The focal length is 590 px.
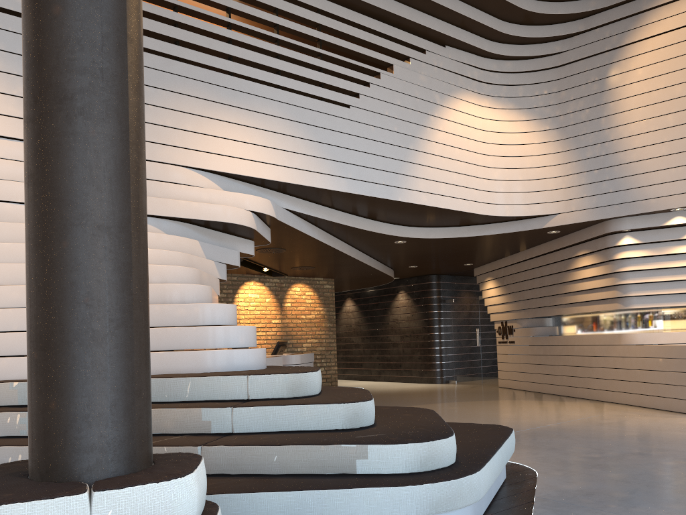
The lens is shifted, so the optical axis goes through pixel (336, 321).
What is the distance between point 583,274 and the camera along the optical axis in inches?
373

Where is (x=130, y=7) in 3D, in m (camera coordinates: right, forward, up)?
(-0.68, 1.94, 1.03)

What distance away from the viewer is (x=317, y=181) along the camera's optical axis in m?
6.79

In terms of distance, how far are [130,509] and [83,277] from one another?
699 mm

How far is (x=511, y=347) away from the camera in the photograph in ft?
40.5

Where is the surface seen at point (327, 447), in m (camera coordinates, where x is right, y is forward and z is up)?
(-0.05, 3.20, -0.68)

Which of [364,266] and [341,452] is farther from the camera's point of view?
[364,266]

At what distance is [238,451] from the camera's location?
10.7 ft

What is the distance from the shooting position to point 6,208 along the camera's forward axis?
15.8ft

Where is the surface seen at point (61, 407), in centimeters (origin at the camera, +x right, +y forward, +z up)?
(-82, 177, -26)

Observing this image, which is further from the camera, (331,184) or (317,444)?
(331,184)

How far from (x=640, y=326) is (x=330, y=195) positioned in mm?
5359

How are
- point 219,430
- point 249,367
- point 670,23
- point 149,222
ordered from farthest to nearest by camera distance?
point 670,23 → point 149,222 → point 249,367 → point 219,430

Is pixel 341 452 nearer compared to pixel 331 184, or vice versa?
pixel 341 452

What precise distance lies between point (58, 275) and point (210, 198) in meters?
4.35

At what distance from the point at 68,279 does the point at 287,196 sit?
5430 millimetres

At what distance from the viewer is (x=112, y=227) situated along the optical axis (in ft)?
6.04

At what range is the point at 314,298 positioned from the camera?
1286 centimetres

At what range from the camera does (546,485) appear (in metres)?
4.32

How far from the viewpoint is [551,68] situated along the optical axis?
8.77 metres

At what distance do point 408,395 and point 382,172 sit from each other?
5579mm

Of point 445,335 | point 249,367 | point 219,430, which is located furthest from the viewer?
point 445,335

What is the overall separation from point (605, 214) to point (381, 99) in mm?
3556
